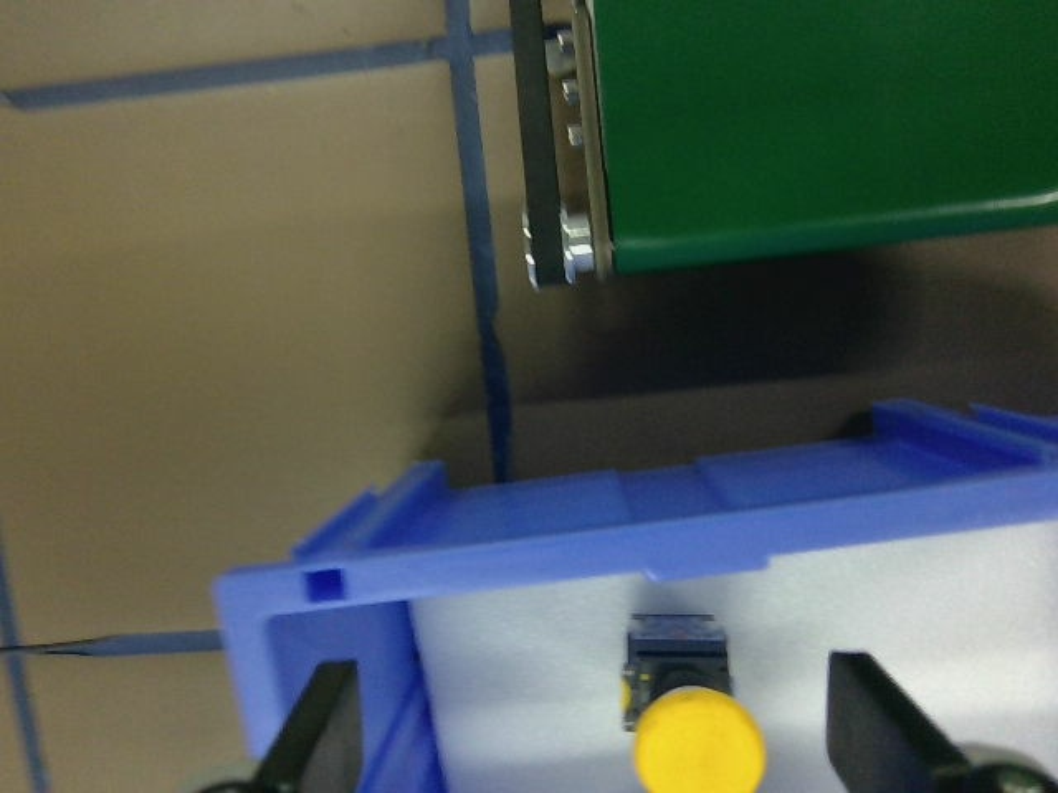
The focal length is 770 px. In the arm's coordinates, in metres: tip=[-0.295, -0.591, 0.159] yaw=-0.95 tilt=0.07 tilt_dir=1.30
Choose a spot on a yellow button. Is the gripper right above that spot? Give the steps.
Yellow button: at (700, 744)
Spot straight below the gripper: (581, 515)
Error right in the picture ≈ 0.033 m
Error up in the picture ≈ -0.049 m
Picture right, in the arm's axes = (cos(yaw), sin(yaw)) = (cos(-0.95), sin(-0.95)) = (0.582, -0.813)
Picture up, in the arm's axes = (-sin(yaw), cos(yaw)) = (0.813, 0.582)
Move = error right × picture right + error up × picture up = 0.033 × (0.582, -0.813) + (-0.049) × (0.813, 0.582) = (-0.021, -0.055) m
Target = tip + move = (-0.295, -0.591) + (-0.021, -0.055) = (-0.316, -0.646) m
Distance to move = √((-0.021)² + (-0.055)²) = 0.059 m
Lined up (within 0.02 m)? 0.059 ≥ 0.02, so no
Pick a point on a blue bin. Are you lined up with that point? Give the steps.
Blue bin: at (714, 536)
Spot straight below the gripper: (581, 515)
Error right in the picture ≈ 0.030 m
Error up in the picture ≈ 0.024 m, after correcting for the viewing angle (in raw pixels, the point is below the landing spot)
Picture right, in the arm's axes = (cos(yaw), sin(yaw)) = (cos(-0.95), sin(-0.95)) = (0.582, -0.813)
Picture up, in the arm's axes = (-sin(yaw), cos(yaw)) = (0.813, 0.582)
Move = error right × picture right + error up × picture up = 0.030 × (0.582, -0.813) + 0.024 × (0.813, 0.582) = (0.037, -0.010) m
Target = tip + move = (-0.295, -0.591) + (0.037, -0.010) = (-0.258, -0.601) m
Distance to move = √(0.037² + (-0.010)²) = 0.038 m
Lined up (within 0.02 m)? 0.038 ≥ 0.02, so no
